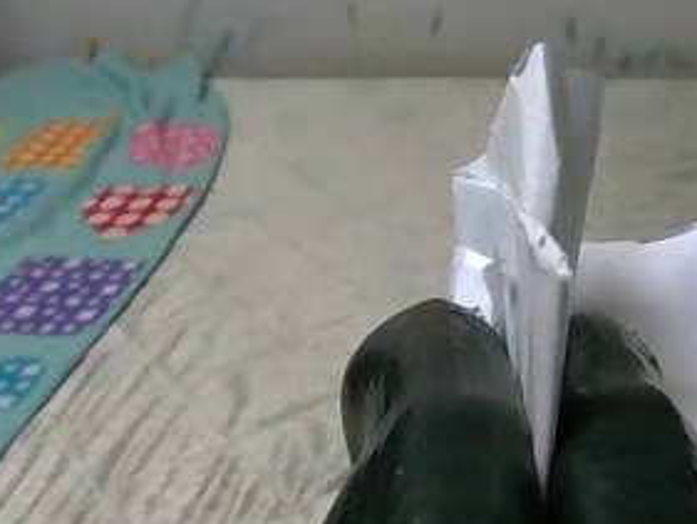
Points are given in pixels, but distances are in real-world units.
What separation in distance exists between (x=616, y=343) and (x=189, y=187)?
44.11 inches

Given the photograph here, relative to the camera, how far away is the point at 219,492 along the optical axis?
2.365 feet

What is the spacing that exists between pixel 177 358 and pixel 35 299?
19.4cm

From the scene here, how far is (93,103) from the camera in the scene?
1.40 metres

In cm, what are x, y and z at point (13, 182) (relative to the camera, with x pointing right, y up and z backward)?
(-39.2, 9.2, -122.4)

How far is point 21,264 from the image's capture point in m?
1.05

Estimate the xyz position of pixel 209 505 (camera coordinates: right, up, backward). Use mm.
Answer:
(-97, -171, -712)

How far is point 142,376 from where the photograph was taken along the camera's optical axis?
2.828 ft

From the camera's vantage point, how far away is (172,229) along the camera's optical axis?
109.2 centimetres

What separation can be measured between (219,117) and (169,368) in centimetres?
56.2

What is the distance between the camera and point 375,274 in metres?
0.96

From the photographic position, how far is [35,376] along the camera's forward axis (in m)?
0.88

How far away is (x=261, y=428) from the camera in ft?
2.56

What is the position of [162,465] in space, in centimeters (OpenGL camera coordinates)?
(-13.8, -15.2, -75.7)

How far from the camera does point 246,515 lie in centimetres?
69.6
